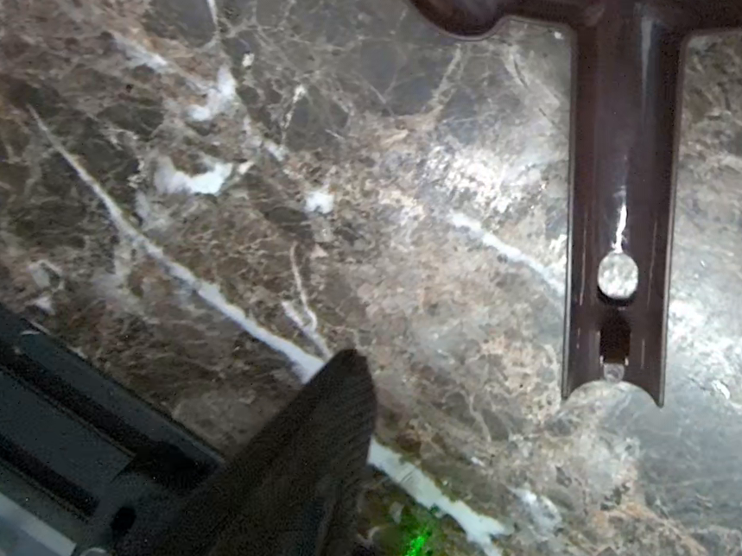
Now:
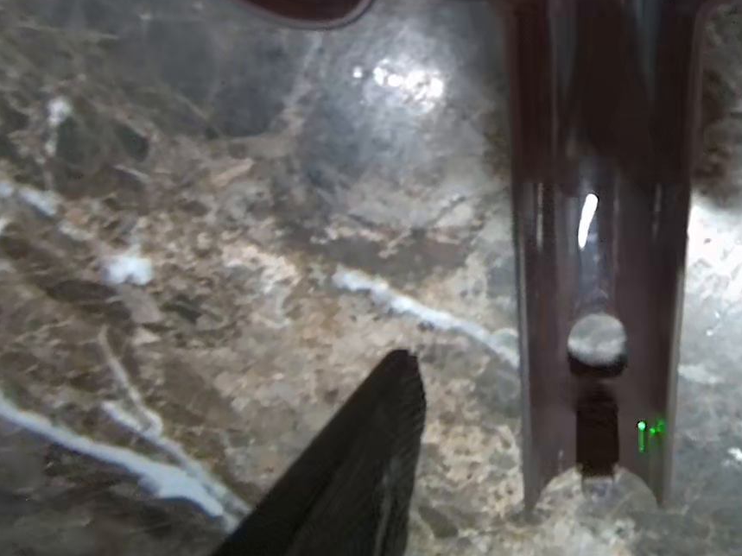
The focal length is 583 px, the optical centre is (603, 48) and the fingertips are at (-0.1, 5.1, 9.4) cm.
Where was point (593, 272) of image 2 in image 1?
[617, 223]
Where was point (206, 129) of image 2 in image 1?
[383, 109]
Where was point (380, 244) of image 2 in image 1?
[479, 194]
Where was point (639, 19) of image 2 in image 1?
[651, 51]
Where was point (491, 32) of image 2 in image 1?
[562, 55]
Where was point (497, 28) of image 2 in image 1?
[566, 52]
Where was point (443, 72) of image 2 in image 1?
[529, 80]
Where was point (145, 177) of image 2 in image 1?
[341, 138]
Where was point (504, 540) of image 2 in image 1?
[542, 446]
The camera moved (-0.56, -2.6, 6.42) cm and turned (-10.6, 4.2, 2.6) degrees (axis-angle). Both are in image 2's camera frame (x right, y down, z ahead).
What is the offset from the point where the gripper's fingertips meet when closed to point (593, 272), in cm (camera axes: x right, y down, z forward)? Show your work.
In image 1: (617, 223)
Lens distortion: small
Without the rotation = (617, 223) rotated by (10.6, -4.2, -2.6) degrees = (580, 111)
Parallax in y = 111 - 272 = -161 px
Pixels from centre = 111 - 48 = 63 px
Depth = (focal length * move down - pixels from centre * move ahead) / parallax = (583 * (-2.6) - 63 * 6.42) / (-161) = (-1515.8 - 404.46) / (-161) = -1920.26 / (-161) = 11.9 cm
Right of the camera ≈ -0.2 cm
Down from the camera ≈ 4.3 cm
Offset = (right, down, depth) - fingertips = (-0.2, 4.3, 11.9) - (-0.1, 5.1, 9.4) = (-0.1, -0.8, 2.5) cm
Would the fingertips close on that exact spot? no
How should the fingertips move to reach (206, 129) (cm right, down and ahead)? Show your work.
In image 1: (383, 109)
Lens distortion: small
Without the rotation = (383, 109) rotated by (10.6, -4.2, -2.6) degrees = (334, 12)
Parallax in x = 334 - 206 = 128 px
Pixels from centre = 334 - 603 = -269 px
Depth = (focal length * move right - pixels from centre * move ahead) / parallax = (583 * (-0.56) - (-269) * 6.42) / 128 = (-326.48 - (-1726.98)) / 128 = 1400.5 / 128 = 10.9 cm
Right of the camera = (x - centre x) * depth / focal length = (206 - 603) * 10.9 / 583 = -7.4 cm
Down from the camera = (y - centre y) * depth / focal length = (129 - 48) * 10.9 / 583 = 1.5 cm
Offset = (right, down, depth) - fingertips = (-7.4, 1.5, 10.9) - (-0.1, 5.1, 9.4) = (-7.3, -3.6, 1.5) cm
Would the fingertips close on that exact spot? no
